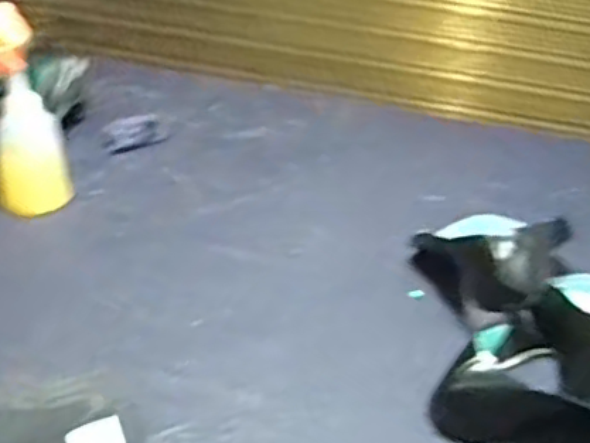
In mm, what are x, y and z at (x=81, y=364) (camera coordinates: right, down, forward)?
(-172, 117, 676)

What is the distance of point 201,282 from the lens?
0.78 meters

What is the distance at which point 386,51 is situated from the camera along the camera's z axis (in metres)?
2.36

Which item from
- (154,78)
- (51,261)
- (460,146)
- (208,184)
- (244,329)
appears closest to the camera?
(244,329)

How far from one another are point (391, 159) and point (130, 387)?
507 mm

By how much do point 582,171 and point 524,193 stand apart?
4.30 inches

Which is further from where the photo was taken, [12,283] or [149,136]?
[149,136]

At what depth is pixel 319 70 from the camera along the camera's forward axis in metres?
2.42

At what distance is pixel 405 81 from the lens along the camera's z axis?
7.681 ft

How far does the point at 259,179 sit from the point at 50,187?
0.23 metres

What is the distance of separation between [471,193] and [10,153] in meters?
0.52

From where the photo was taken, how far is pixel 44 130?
0.87 m

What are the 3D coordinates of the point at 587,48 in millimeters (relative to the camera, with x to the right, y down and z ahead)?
(799, -471, 2182)

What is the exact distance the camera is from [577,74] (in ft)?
7.06

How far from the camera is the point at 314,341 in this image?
0.71 meters

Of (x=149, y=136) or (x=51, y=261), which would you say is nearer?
(x=51, y=261)

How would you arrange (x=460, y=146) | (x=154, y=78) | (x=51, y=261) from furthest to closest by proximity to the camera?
(x=154, y=78)
(x=460, y=146)
(x=51, y=261)

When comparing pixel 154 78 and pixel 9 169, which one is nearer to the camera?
pixel 9 169

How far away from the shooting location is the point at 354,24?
7.727ft

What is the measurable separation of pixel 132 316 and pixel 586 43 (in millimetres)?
1821

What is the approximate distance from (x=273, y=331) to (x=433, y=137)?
0.47 metres

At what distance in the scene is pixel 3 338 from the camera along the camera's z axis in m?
0.70

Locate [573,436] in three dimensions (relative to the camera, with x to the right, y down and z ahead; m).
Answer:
(0.219, 0.169, 0.610)
